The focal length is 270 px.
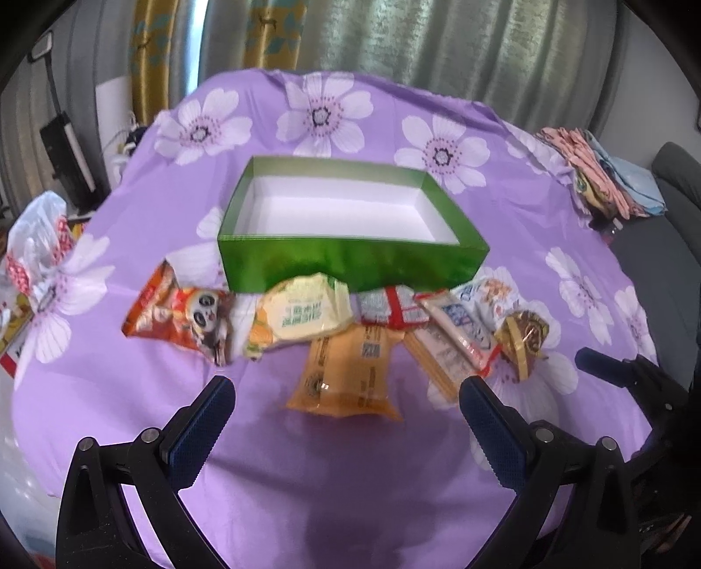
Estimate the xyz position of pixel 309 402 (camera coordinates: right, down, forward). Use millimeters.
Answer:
(-27, 71, 176)

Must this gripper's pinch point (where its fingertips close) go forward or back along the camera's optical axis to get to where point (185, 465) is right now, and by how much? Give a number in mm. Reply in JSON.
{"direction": "back", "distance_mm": 72}

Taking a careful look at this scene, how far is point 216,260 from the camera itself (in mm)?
277

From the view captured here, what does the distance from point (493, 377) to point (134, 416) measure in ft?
1.063

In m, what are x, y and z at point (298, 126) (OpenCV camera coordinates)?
(-0.112, -0.384, 0.507)

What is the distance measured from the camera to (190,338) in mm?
188

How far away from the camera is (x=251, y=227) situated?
0.327 metres

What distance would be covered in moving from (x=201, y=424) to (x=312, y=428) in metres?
0.121

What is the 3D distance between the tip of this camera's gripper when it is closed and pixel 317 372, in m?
0.064

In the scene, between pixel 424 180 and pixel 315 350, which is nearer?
pixel 315 350

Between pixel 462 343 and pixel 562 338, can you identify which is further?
pixel 562 338

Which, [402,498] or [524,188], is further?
[524,188]

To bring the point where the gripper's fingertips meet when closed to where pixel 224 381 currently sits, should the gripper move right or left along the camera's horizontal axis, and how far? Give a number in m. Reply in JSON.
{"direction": "left", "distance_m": 0.050}

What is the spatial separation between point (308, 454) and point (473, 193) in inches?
22.91

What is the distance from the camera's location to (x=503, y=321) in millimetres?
242

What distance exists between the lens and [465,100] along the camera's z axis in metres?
0.460

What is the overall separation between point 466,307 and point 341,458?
202 millimetres

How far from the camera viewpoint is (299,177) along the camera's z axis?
0.362m

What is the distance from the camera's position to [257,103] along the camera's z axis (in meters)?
0.474

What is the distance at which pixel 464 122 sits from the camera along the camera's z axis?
51.1 centimetres

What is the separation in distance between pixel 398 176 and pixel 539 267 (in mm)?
296

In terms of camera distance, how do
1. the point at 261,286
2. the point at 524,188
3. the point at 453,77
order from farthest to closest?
the point at 453,77 > the point at 524,188 > the point at 261,286

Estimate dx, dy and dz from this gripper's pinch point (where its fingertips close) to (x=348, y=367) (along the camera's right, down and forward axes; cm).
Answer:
(0.0, 1.5, 6.0)

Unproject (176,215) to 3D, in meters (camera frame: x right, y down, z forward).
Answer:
(-0.245, -0.120, 0.317)

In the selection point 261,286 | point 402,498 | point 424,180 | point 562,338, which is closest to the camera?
point 402,498

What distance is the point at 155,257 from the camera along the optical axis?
26.0 centimetres

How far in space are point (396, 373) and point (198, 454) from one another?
7.18 inches
